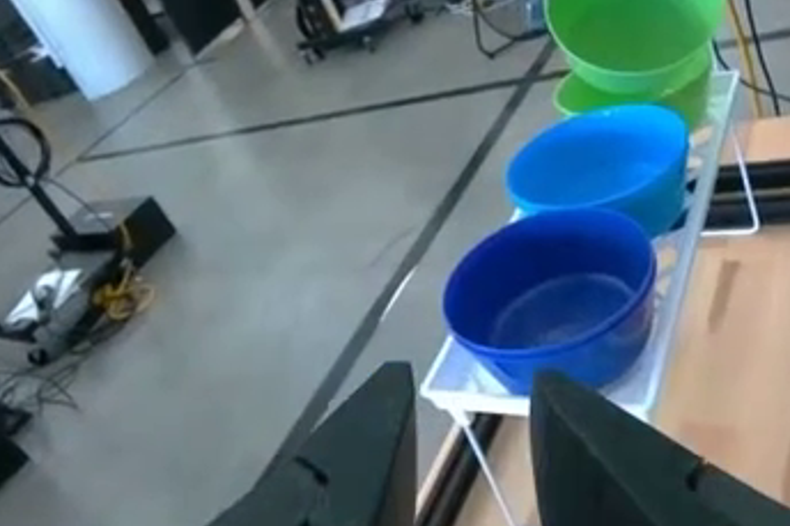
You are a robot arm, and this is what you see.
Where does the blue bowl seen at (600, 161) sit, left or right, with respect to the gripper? Right.
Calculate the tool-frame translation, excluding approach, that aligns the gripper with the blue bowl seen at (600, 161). 12.3cm right, then 5.4cm down.
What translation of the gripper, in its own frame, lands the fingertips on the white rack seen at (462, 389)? 1.8cm right, then 15.3cm down, then 27.8cm forward.
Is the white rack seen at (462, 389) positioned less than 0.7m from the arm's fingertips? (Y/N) Y.
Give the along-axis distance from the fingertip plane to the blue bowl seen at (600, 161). Around 42.7cm.
